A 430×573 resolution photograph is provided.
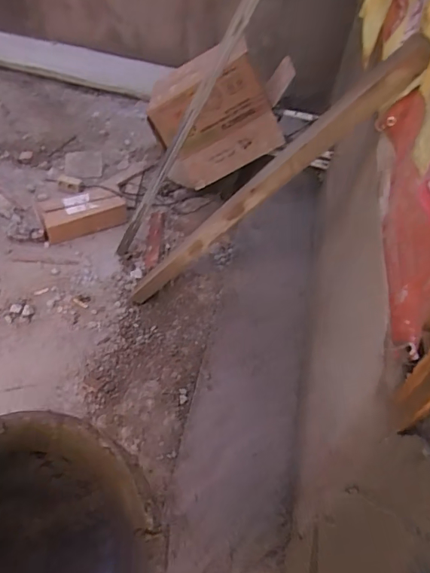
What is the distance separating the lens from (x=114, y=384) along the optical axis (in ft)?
4.558

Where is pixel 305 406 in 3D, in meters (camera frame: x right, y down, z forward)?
(0.241, 0.322, 1.228)

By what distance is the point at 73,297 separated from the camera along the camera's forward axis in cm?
159.5

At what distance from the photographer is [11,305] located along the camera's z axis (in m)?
1.532

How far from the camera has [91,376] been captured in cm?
142.2

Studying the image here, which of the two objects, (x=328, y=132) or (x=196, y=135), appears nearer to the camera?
(x=328, y=132)

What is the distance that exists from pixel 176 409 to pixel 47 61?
1.923 m

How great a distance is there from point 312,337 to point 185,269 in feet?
1.685

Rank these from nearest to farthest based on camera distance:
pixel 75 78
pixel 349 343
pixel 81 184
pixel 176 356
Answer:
1. pixel 349 343
2. pixel 176 356
3. pixel 81 184
4. pixel 75 78

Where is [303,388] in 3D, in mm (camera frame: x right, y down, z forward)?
(246, 283, 1273)

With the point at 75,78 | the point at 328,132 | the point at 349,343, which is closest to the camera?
the point at 328,132

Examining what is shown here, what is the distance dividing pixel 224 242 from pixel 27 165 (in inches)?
39.43

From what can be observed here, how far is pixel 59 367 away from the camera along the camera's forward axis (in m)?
1.428

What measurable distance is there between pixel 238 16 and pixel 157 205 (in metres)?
0.911

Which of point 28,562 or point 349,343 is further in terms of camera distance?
point 349,343

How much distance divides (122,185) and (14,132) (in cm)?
66.6

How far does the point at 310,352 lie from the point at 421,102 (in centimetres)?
76.3

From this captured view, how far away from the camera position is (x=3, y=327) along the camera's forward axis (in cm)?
150.2

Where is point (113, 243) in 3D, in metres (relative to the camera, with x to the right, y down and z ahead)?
(-0.390, -0.165, 1.757)

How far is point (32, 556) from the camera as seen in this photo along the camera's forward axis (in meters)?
0.611

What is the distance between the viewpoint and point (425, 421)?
0.541 meters

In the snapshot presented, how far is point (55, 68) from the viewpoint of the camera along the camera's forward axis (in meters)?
2.266
